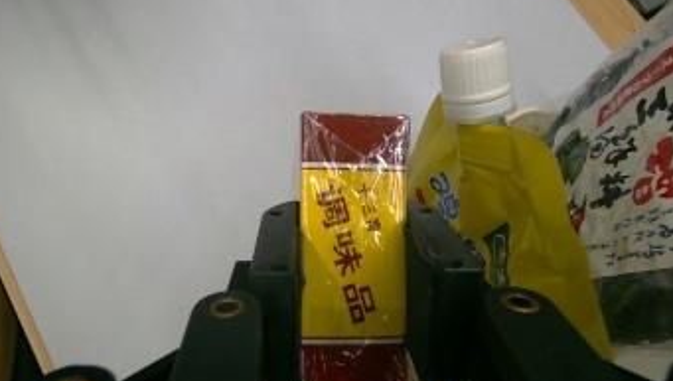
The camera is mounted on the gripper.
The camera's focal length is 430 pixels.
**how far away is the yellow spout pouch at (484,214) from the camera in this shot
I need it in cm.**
around 15 centimeters

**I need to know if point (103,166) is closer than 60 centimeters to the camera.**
yes

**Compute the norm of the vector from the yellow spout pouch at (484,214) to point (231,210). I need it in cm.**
around 21 centimeters

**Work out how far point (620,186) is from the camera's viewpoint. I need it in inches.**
around 8 inches

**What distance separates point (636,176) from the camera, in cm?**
around 19 centimeters

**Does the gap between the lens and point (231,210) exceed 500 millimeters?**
no

